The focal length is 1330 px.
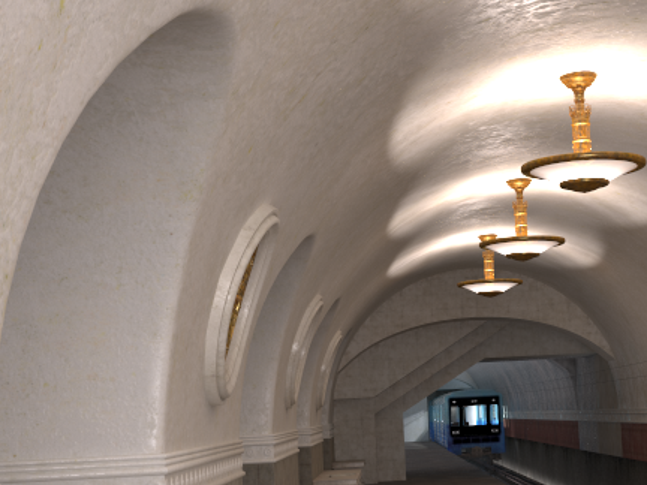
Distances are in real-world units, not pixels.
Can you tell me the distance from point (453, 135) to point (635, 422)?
43.4 feet

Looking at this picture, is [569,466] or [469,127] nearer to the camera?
[469,127]

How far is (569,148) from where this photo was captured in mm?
13597

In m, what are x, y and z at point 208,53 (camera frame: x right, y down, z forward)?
(-0.45, -0.75, 5.36)

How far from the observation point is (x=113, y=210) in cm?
612

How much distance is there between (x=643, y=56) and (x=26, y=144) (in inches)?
289

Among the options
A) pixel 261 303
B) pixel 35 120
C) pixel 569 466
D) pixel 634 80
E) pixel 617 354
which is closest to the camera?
pixel 35 120

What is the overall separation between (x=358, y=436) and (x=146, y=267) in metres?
20.4

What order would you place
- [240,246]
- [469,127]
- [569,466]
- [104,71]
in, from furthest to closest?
[569,466] → [469,127] → [240,246] → [104,71]

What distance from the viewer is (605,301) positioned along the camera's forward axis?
2222 cm

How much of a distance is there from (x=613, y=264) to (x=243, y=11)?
1504 cm

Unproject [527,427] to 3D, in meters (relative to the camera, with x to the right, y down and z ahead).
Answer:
(6.56, 5.95, 42.17)

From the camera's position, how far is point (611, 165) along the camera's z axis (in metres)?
10.2

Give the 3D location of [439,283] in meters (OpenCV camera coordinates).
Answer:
(2.18, 0.77, 24.88)

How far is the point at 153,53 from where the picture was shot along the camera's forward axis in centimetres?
537

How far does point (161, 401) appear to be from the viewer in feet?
20.7

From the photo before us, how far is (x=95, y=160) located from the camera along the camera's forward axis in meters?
5.96

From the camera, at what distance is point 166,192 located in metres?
6.07

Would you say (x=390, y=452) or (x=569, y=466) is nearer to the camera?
(x=390, y=452)

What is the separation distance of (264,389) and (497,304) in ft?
43.0

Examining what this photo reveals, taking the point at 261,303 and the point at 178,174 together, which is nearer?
the point at 178,174

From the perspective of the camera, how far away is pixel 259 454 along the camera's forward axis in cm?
1219

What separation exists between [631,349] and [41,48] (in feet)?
66.8
